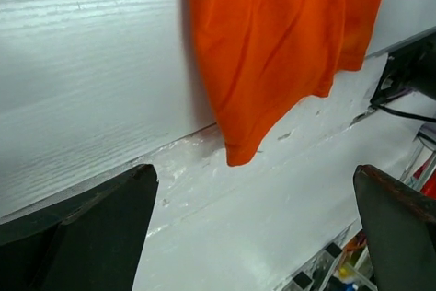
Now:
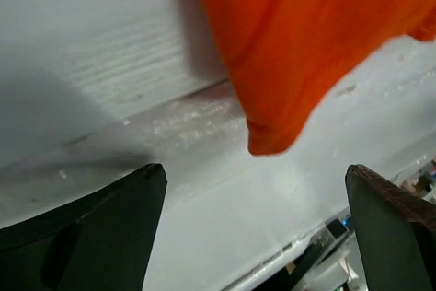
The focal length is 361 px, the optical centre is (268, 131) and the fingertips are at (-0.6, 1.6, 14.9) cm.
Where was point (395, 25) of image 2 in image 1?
[302, 88]
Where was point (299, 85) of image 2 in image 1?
[252, 122]
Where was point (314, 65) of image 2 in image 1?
[259, 112]
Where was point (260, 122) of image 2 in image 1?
[233, 142]
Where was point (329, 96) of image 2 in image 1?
[272, 135]
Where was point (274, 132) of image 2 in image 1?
[241, 148]
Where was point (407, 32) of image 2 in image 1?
[311, 93]
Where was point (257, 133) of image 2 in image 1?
[231, 150]
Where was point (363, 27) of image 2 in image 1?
[283, 89]
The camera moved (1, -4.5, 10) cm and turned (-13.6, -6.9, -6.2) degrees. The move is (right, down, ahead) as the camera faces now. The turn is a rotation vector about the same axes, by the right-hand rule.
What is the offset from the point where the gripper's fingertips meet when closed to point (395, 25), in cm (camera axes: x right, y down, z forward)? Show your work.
Same point in image 1: (302, 88)
Lens distortion: small, but the parallax is too slight for a reliable depth
Depth by eye ≈ 14.6 cm
Right of the camera = (x − centre x) × depth ÷ focal length = (395 − 268) × 14.6 ÷ 361 = 5.1 cm
Down from the camera = (y − centre y) × depth ÷ focal length = (25 − 131) × 14.6 ÷ 361 = -4.3 cm
Offset = (right, down, depth) − fingertips = (5.1, -4.3, 14.6) − (-0.6, 1.6, 14.9) = (5.7, -5.9, -0.3) cm
If I closed now, would that point be between the fingertips? no
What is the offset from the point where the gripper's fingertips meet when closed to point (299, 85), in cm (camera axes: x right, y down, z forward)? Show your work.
Same point in image 1: (252, 122)
Lens distortion: small
With the camera's turn undone = (252, 122) rotated by (13.6, 6.9, 6.2) degrees = (302, 35)
Disparity in y = 35 − 85 = -50 px
Pixels from centre = 35 − 131 = -96 px
Depth = (focal length × move down − pixels from centre × move ahead) ÷ disparity = (361 × (-4.5) − (-96) × 10) ÷ (-50) = (-1624.5 − (-960)) ÷ (-50) = -664.5 ÷ (-50) = 13.3 cm
Right of the camera = (x − centre x) × depth ÷ focal length = (299 − 268) × 13.3 ÷ 361 = 1.1 cm
Down from the camera = (y − centre y) × depth ÷ focal length = (85 − 131) × 13.3 ÷ 361 = -1.7 cm
Offset = (right, down, depth) − fingertips = (1.1, -1.7, 13.3) − (-0.6, 1.6, 14.9) = (1.7, -3.3, -1.6) cm
If I closed now, would that point be between the fingertips? no
